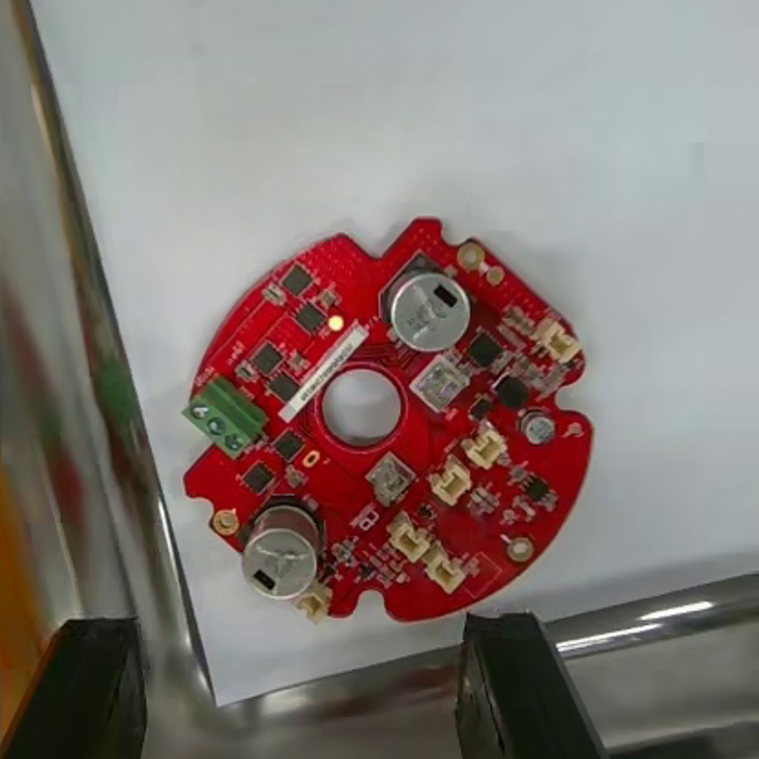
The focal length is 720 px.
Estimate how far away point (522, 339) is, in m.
0.162
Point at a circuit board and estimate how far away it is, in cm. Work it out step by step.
Position in the image: (434, 447)
Edge pixels: (248, 569), (529, 287)
Span in pixels = sqrt((529 - 248)^2 + (569 - 287)^2) = 398 px
True span ≈ 8.8 cm
Depth = focal length * true span / span in pixels = 720 * 8.8 / 398 = 15.9 cm
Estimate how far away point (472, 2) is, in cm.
15.7
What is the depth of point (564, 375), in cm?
16.3
